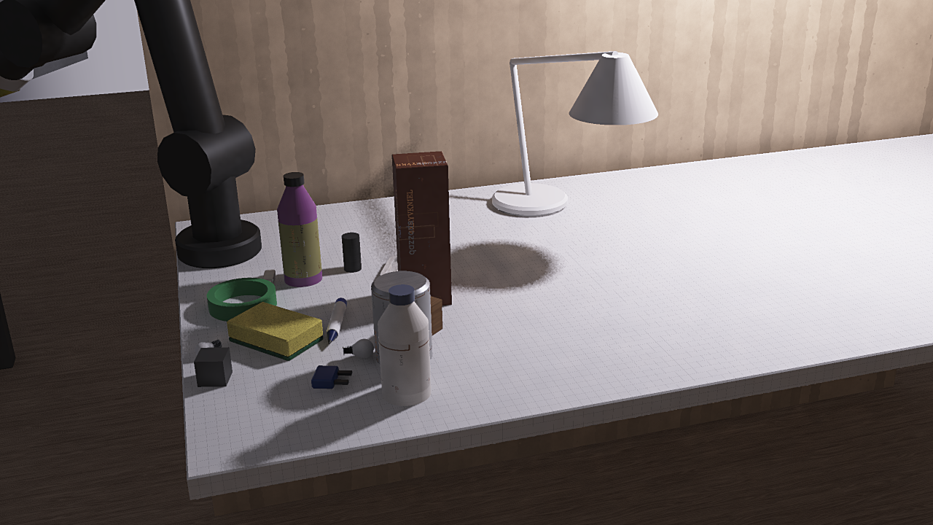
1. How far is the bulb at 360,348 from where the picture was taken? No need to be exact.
1.2 m
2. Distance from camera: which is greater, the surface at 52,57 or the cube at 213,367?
The surface at 52,57
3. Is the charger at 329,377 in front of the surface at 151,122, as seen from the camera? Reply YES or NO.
YES
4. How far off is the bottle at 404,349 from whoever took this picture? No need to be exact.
1.1 m
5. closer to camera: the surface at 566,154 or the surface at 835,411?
The surface at 566,154
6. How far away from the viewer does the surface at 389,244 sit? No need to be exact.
1.6 m
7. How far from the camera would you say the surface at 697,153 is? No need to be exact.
2.0 m
